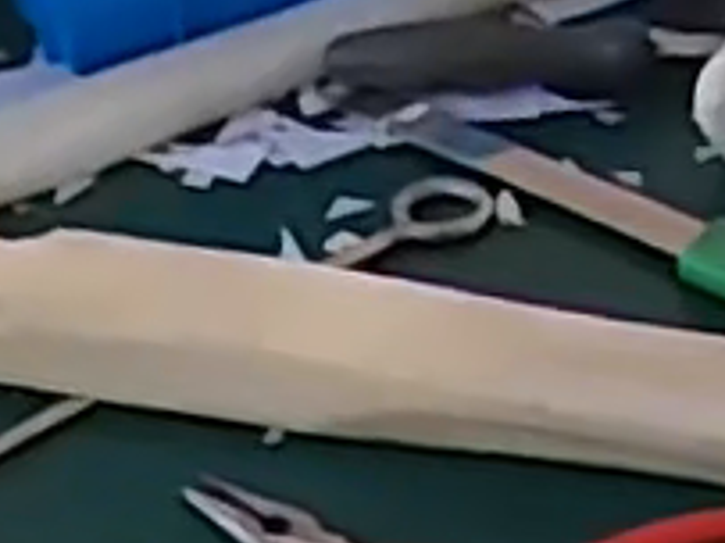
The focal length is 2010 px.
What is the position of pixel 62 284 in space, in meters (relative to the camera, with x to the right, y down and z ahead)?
(-0.081, 0.004, 0.550)

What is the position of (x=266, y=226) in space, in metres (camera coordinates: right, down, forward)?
(-0.029, -0.013, 0.617)

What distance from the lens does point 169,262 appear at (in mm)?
542

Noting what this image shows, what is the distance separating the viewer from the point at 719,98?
0.580 metres

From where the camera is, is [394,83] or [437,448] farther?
[394,83]

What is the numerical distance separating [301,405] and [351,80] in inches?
6.54

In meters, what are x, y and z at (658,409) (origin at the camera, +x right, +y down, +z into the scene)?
(0.074, 0.034, 0.500)

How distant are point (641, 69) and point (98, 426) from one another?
0.211 metres

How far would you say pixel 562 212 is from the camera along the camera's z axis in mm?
592

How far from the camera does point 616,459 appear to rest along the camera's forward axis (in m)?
0.504

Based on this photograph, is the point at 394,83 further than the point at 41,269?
Yes

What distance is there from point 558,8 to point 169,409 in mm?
228

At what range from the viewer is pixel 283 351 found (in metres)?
0.530

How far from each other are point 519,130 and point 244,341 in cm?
15.0

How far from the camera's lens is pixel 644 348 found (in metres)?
0.508

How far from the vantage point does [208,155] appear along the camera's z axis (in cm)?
64.6

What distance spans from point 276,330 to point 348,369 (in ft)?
0.071

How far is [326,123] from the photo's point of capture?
652mm

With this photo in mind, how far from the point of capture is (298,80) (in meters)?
0.667

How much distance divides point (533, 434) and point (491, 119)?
16.1 cm
